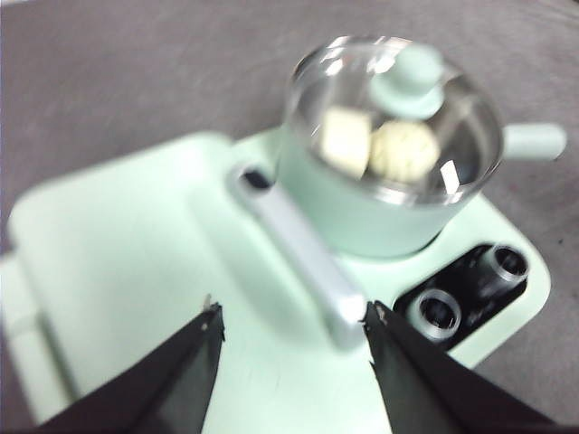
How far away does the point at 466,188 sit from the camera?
0.881 ft

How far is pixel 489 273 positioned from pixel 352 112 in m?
0.166

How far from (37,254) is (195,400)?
0.686 ft

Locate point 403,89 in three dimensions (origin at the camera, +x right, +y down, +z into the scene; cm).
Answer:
(7.0, -8.4, 27.1)

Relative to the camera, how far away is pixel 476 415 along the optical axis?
69 millimetres

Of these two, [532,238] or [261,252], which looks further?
[532,238]

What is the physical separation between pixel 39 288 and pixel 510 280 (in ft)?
1.072

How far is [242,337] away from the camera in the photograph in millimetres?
245

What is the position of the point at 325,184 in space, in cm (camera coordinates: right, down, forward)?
(1.9, -2.1, 27.0)

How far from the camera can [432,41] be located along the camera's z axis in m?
0.605

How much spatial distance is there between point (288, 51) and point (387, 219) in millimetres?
355

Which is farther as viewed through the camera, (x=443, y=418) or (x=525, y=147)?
(x=525, y=147)

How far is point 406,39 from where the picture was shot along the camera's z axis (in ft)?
1.960

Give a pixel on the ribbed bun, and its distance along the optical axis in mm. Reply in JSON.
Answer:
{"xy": [405, 151], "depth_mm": 308}

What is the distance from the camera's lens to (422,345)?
92 millimetres

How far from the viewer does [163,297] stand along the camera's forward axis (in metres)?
0.252

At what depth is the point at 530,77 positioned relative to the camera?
59.5cm

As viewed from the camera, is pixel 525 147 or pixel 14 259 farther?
pixel 525 147
